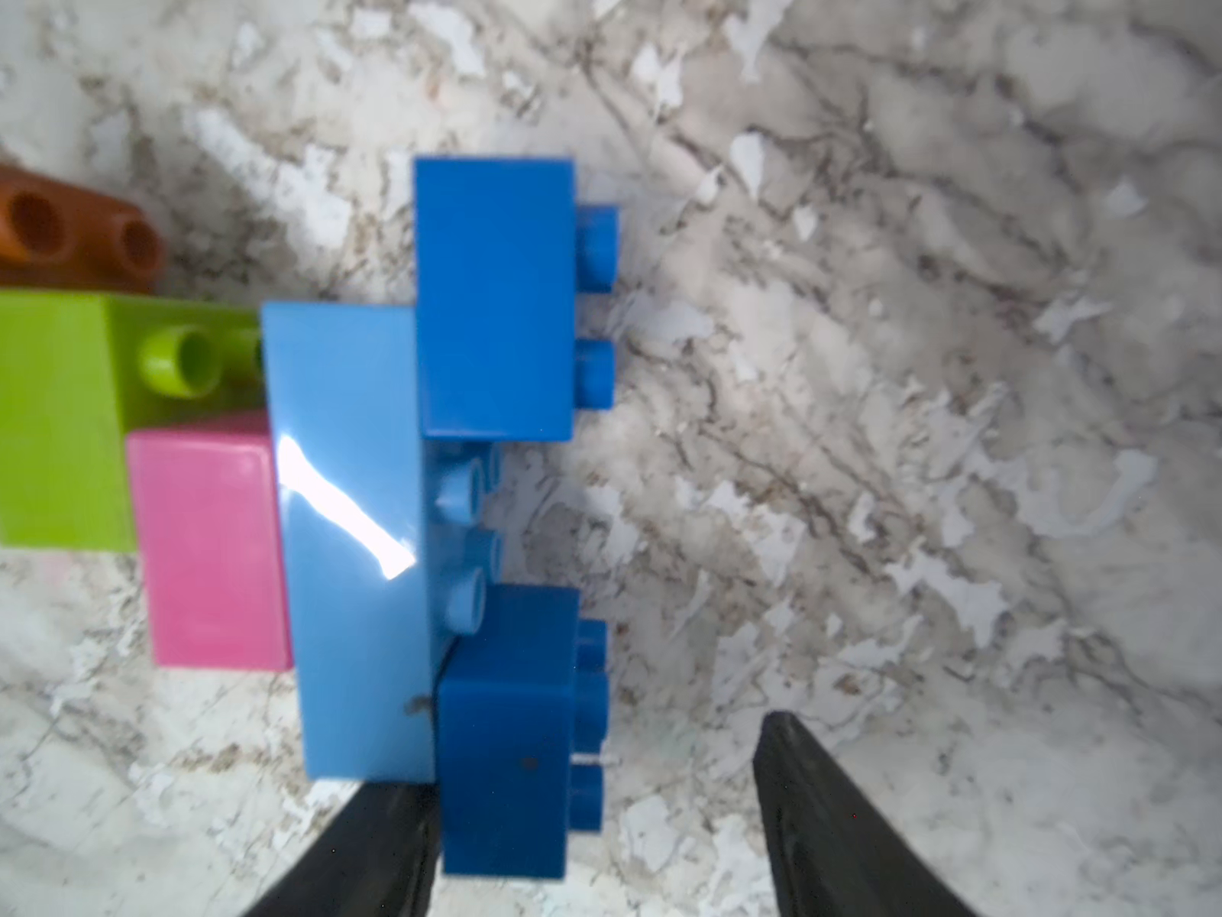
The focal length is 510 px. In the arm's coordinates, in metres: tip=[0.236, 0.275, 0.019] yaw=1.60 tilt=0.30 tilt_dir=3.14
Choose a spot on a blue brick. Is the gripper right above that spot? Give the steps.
Blue brick: pixel (522, 682)
Where the gripper would land: (593, 749)
Gap right in the image ~ -0.010 m
Gap up in the image ~ 0.023 m
Image right, in the arm's axes = (cos(yaw), sin(yaw)) = (cos(1.60), sin(1.60)) = (-0.029, 1.000)
Image up, in the arm's axes = (-sin(yaw), cos(yaw)) = (-1.000, -0.029)
Move = gap right * image right + gap up * image up = -0.010 * (-0.029, 1.000) + 0.023 * (-1.000, -0.029) = (-0.023, -0.011) m
New position = tip + move = (0.236, 0.275) + (-0.023, -0.011) = (0.213, 0.264) m
Length of the move = sqrt((-0.023)**2 + (-0.011)**2) = 0.025 m
Lined up (within 0.02 m)? 0.025 >= 0.02, so no
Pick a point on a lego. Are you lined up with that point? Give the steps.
Lego: pixel (202, 469)
Where the gripper would land: (593, 749)
Gap right in the image ~ -0.051 m
Gap up in the image ~ 0.053 m
Image right, in the arm's axes = (cos(yaw), sin(yaw)) = (cos(1.60), sin(1.60)) = (-0.029, 1.000)
Image up, in the arm's axes = (-sin(yaw), cos(yaw)) = (-1.000, -0.029)
Move = gap right * image right + gap up * image up = -0.051 * (-0.029, 1.000) + 0.053 * (-1.000, -0.029) = (-0.052, -0.053) m
New position = tip + move = (0.236, 0.275) + (-0.052, -0.053) = (0.184, 0.222) m
Length of the move = sqrt((-0.052)**2 + (-0.053)**2) = 0.074 m
Lined up (within 0.02 m)? 0.074 >= 0.02, so no
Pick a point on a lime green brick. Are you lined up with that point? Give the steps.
Lime green brick: pixel (79, 367)
Where the gripper would land: (593, 749)
Gap right in the image ~ -0.065 m
Gap up in the image ~ 0.065 m
Image right, in the arm's axes = (cos(yaw), sin(yaw)) = (cos(1.60), sin(1.60)) = (-0.029, 1.000)
Image up, in the arm's axes = (-sin(yaw), cos(yaw)) = (-1.000, -0.029)
Move = gap right * image right + gap up * image up = -0.065 * (-0.029, 1.000) + 0.065 * (-1.000, -0.029) = (-0.063, -0.067) m
New position = tip + move = (0.236, 0.275) + (-0.063, -0.067) = (0.173, 0.208) m
Length of the move = sqrt((-0.063)**2 + (-0.067)**2) = 0.092 m
Lined up (within 0.02 m)? 0.092 >= 0.02, so no
